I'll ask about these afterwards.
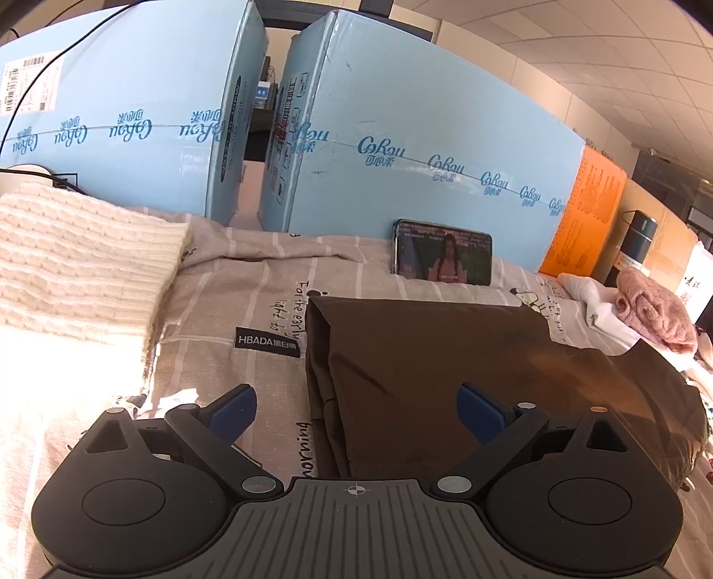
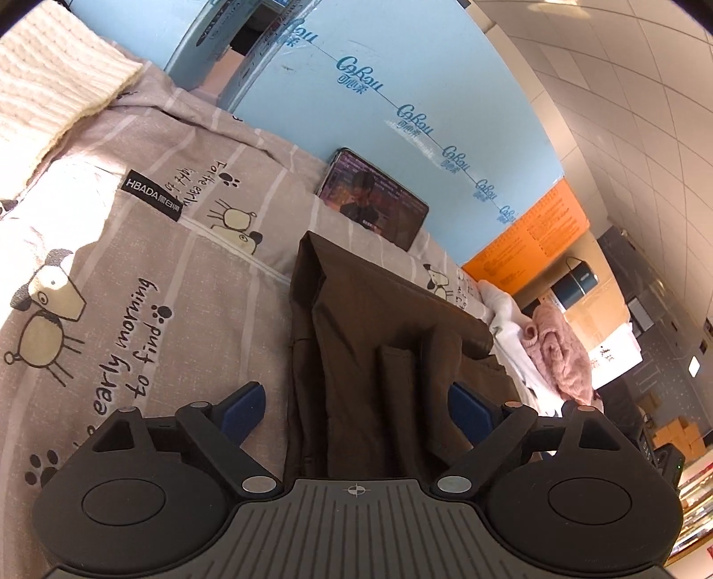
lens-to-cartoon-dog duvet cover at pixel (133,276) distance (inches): 5.3
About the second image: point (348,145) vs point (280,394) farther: point (348,145)
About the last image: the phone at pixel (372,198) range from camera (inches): 14.8
